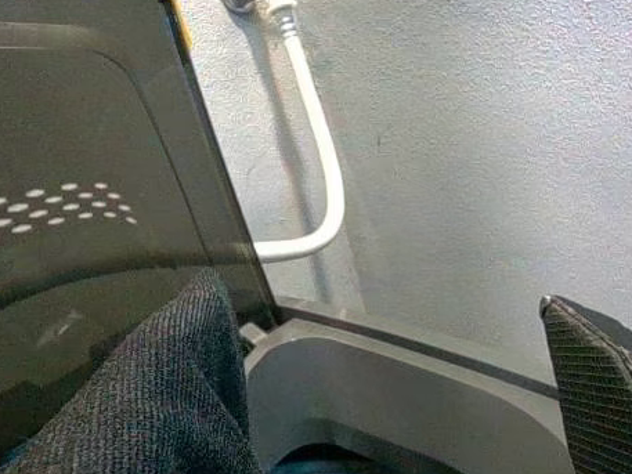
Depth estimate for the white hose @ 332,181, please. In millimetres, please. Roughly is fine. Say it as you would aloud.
five hundred seventy-five millimetres
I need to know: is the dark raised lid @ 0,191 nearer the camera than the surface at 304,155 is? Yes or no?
yes
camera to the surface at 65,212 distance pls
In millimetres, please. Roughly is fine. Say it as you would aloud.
three hundred thirty-one millimetres
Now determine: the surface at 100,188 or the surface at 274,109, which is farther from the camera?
the surface at 274,109
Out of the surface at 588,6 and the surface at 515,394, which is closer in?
the surface at 515,394
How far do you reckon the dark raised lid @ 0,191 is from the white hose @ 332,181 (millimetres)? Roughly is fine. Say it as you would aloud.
three hundred thirty-three millimetres
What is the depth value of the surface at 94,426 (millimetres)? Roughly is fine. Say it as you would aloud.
seventy-three millimetres
